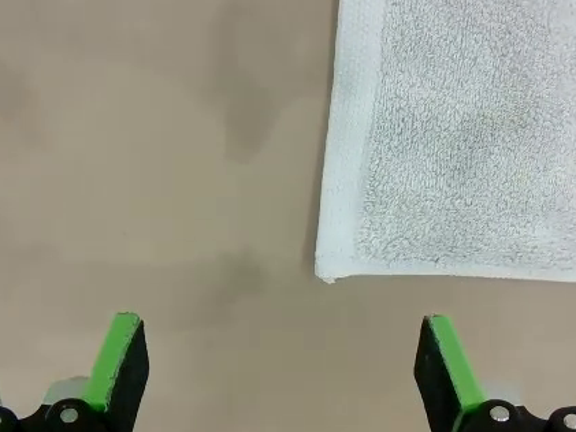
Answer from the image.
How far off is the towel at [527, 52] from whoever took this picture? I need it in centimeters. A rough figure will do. 18cm
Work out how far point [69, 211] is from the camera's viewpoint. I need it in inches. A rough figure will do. 8in
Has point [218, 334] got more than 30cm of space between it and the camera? No
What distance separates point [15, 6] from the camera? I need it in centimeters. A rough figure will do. 17cm
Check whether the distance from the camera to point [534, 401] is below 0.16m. No
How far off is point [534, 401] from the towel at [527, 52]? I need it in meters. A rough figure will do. 0.20m
